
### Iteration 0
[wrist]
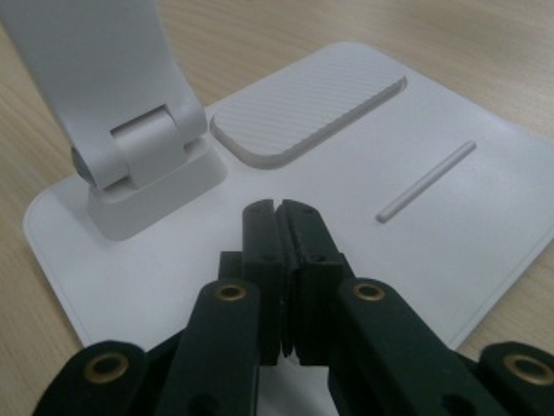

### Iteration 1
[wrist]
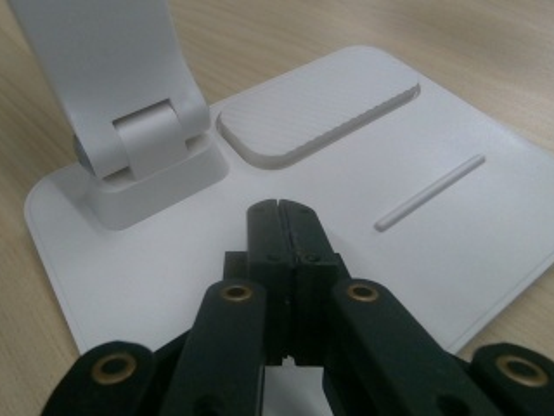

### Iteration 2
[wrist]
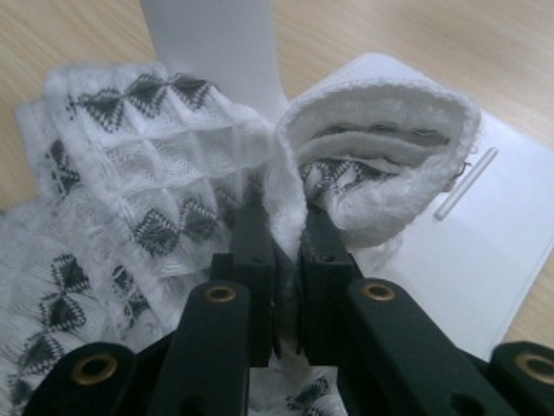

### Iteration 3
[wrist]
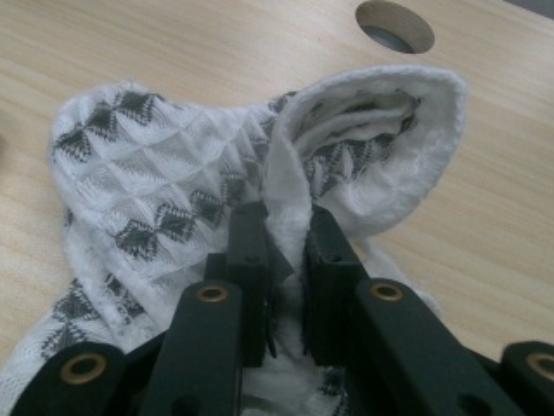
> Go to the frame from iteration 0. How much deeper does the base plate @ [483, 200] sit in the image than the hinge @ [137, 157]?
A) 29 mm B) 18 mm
A
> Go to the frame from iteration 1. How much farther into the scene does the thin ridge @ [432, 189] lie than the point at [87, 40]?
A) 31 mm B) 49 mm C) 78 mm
B
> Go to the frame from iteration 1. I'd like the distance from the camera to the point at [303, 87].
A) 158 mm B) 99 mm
A
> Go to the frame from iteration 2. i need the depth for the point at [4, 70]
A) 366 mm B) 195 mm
B
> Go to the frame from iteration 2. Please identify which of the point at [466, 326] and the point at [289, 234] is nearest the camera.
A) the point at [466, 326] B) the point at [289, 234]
B
